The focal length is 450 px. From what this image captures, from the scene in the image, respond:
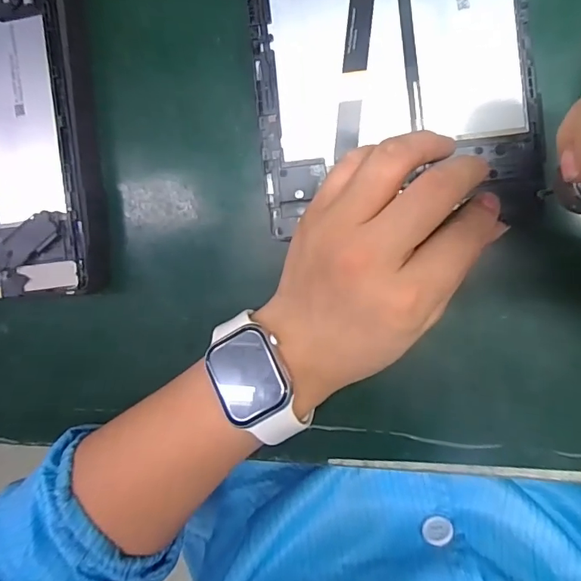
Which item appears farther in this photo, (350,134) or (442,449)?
(442,449)

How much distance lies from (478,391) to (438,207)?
13.5cm

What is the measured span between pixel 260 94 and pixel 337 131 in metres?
0.05

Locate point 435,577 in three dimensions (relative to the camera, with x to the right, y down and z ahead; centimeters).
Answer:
(8.7, 16.6, 29.8)

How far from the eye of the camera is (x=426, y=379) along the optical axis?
283mm

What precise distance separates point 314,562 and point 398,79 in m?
0.31

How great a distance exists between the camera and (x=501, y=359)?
0.899 feet

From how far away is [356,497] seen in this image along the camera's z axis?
0.35 metres

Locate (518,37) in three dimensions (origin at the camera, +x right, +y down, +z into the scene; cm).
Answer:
(12.2, -13.6, 22.1)

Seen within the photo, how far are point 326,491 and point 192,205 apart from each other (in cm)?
22.2

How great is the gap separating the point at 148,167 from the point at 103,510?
0.20m

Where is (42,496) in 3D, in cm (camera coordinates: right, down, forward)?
(-12.9, 10.4, 25.8)

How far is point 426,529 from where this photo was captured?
32.7cm

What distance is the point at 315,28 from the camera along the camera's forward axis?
234 millimetres

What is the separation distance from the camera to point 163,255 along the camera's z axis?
0.30m

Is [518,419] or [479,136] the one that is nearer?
[479,136]

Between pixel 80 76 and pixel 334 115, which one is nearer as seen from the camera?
pixel 334 115

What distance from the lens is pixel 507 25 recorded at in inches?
8.70

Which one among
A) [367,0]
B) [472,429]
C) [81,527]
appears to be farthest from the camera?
[472,429]

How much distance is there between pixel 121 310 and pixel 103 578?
5.81 inches

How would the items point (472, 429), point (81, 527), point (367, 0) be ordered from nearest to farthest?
point (367, 0)
point (81, 527)
point (472, 429)

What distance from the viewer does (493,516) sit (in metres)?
0.34

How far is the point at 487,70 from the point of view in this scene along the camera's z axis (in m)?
0.23
